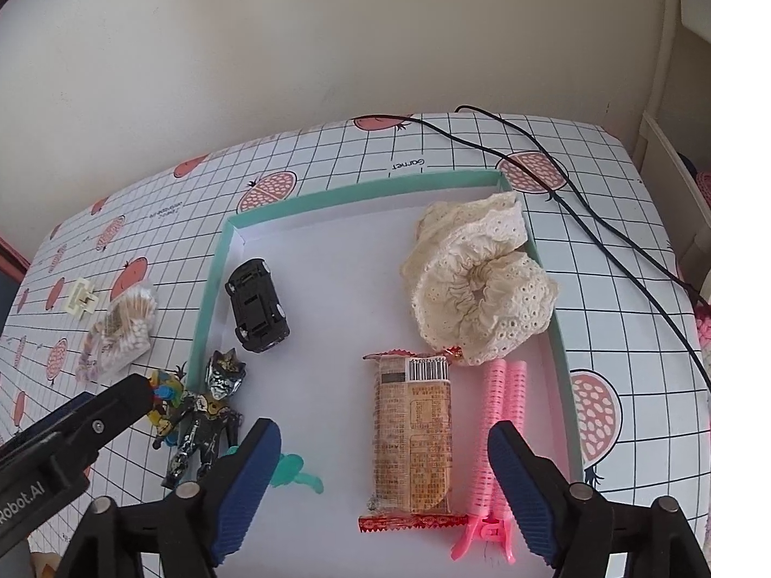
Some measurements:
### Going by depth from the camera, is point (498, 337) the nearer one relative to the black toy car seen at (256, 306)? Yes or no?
yes

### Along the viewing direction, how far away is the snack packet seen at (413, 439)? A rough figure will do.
147 mm

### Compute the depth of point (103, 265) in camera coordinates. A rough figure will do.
384 mm

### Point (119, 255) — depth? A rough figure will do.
378 mm

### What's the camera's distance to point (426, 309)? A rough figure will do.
186 mm

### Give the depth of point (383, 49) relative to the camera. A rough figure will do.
339 mm

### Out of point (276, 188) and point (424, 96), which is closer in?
point (276, 188)

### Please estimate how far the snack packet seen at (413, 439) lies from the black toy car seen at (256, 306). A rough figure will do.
130 mm

